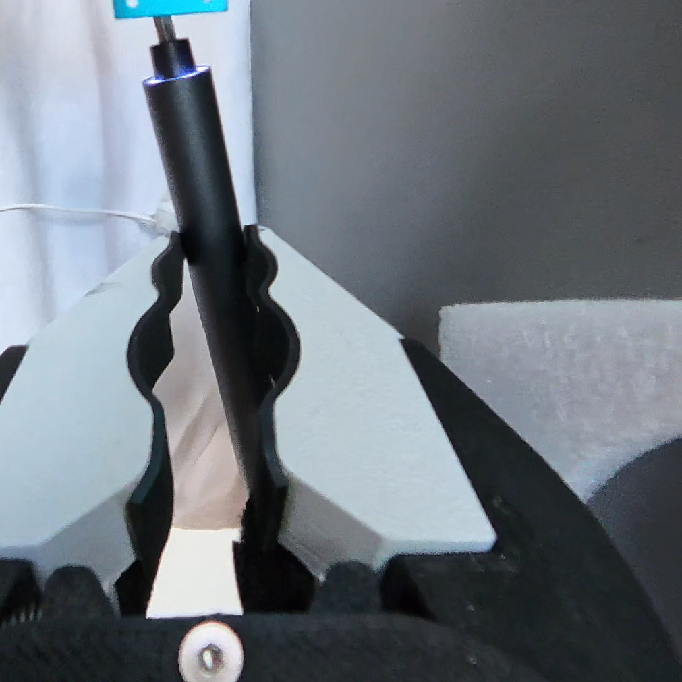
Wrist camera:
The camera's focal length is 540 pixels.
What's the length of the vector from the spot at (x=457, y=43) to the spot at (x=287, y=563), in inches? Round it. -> 5 inches
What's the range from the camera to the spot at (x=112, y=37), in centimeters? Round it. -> 19 centimeters
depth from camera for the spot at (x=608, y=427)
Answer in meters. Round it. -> 0.10 meters
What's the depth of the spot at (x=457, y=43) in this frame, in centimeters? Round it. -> 12 centimeters
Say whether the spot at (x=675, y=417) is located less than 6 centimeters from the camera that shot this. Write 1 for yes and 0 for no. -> 0
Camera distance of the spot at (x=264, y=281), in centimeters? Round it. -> 11 centimeters
